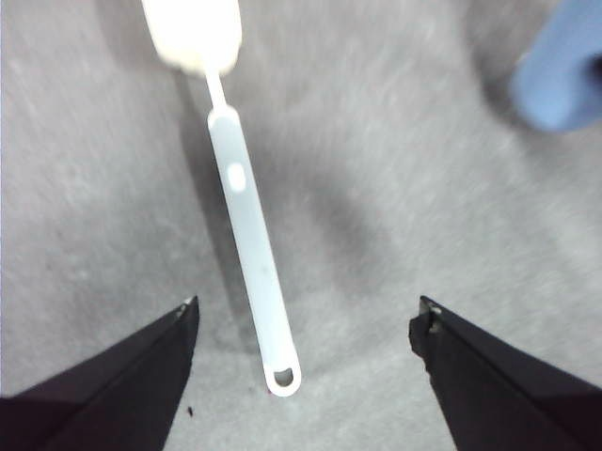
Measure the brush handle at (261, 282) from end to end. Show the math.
Actual size ~ 17.1 cm
Endpoints: (222, 106), (287, 394)
Apparent size = sqrt((287 - 222)**2 + (394 - 106)**2) = 295 px
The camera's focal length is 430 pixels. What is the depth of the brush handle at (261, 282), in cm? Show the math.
Distance from the camera = focal length * actual size / apparent size = 430 * 17.1 / 295 = 24.9 cm
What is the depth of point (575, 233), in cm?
29.1
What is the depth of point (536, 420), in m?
0.076
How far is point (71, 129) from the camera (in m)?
0.260
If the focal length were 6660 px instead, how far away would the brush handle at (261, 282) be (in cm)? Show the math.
Distance from the camera = focal length * actual size / apparent size = 6660 * 17.1 / 295 = 386.1 cm
